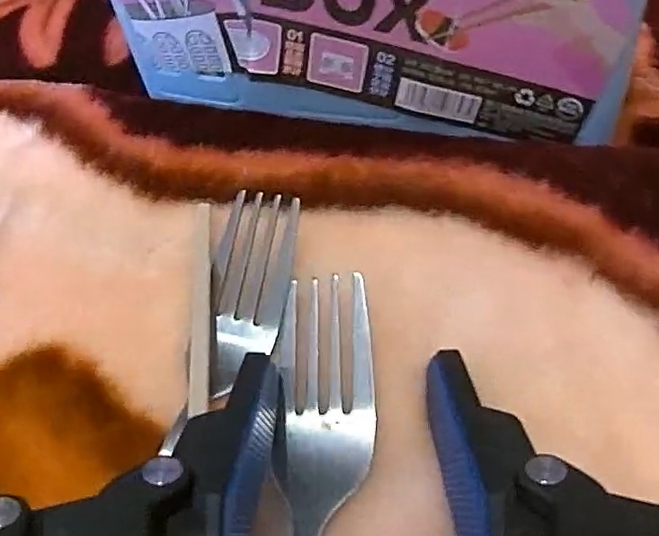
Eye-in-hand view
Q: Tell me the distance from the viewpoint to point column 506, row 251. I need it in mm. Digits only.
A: 140
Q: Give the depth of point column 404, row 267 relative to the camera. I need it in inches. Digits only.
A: 5.6
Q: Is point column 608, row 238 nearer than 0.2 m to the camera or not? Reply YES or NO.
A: YES
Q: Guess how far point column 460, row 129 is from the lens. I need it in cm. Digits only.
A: 17.1
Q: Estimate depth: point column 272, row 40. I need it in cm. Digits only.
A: 16.4
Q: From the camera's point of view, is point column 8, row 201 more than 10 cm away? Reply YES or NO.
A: YES
